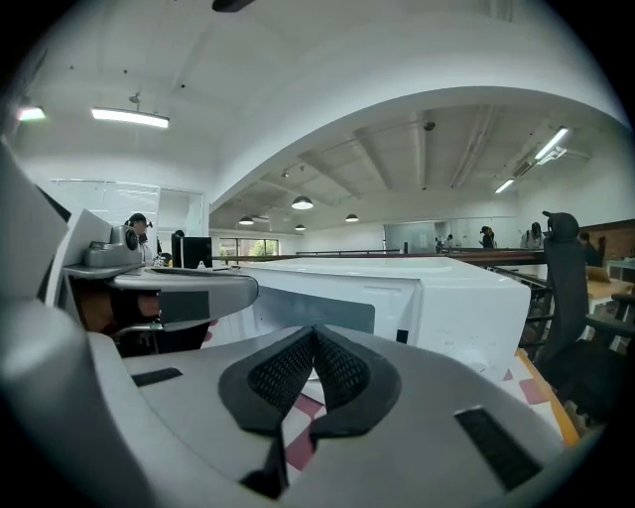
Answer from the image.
Guess how far the spot at pixel column 331, row 125 is from the lens. Reply in plain English.

113.5 cm from the camera.

Does the spot at pixel column 195, row 312 lie farther from the camera than the spot at pixel column 208, row 157? (Y/N)

N.

What's the depth of the spot at pixel column 343, row 290 in this frame? Reply in plain English.

Somewhere near 17.3 cm.

Estimate how far from the lens the spot at pixel column 258, row 133 is. Reply in plain English.

About 176.8 cm.

Tell me the distance from the viewpoint to the spot at pixel column 190, row 321. Reply in plain English.

Depth: 7.8 cm.

how far the spot at pixel column 208, row 157 from the spot at pixel column 419, row 141
Reply in plain English.

They're about 475.0 cm apart.

